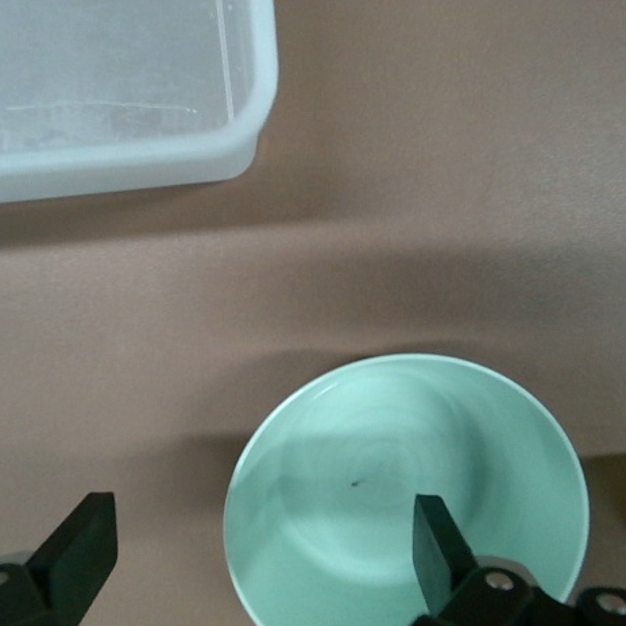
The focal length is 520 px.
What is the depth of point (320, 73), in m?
0.188
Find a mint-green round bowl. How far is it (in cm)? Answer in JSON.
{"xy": [390, 428], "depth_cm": 20.7}
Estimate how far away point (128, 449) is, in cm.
20.8
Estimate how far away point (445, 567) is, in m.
0.116
